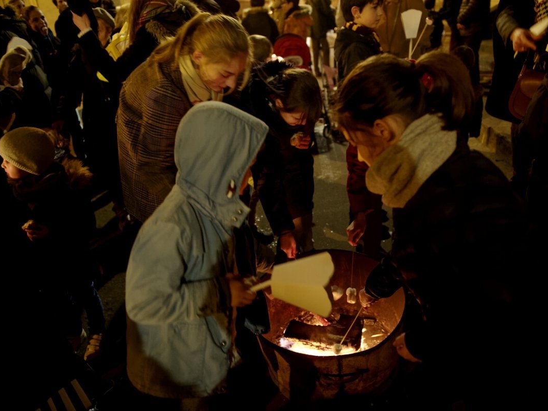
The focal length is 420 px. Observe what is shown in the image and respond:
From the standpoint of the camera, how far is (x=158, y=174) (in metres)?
2.54

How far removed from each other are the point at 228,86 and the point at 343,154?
13.6 feet

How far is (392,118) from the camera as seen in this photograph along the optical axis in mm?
1642

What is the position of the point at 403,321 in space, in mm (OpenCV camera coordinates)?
(760, 684, 2456)

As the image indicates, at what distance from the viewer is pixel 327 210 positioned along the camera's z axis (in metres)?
5.06

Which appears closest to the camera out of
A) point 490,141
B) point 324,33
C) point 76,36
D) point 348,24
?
point 348,24

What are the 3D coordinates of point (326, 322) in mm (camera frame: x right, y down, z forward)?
(369, 827, 2950)

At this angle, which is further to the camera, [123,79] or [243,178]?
[123,79]

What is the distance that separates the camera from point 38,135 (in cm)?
288

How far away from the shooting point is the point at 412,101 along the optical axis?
1631 millimetres

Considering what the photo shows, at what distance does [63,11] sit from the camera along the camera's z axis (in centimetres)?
503

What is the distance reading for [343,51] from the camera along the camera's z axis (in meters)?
3.62

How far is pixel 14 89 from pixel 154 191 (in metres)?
2.37

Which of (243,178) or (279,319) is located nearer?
(243,178)

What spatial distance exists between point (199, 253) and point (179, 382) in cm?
64

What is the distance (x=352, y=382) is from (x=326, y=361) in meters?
0.27

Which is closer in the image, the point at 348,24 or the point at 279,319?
the point at 279,319

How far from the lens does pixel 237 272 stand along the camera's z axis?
2.12 m

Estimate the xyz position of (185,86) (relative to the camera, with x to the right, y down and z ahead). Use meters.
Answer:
(-0.52, -0.70, 2.48)

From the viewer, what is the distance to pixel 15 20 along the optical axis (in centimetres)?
486

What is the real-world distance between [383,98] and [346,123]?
190mm

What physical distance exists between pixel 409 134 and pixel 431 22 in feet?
19.6

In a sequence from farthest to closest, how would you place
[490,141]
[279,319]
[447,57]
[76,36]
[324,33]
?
[324,33]
[490,141]
[76,36]
[279,319]
[447,57]
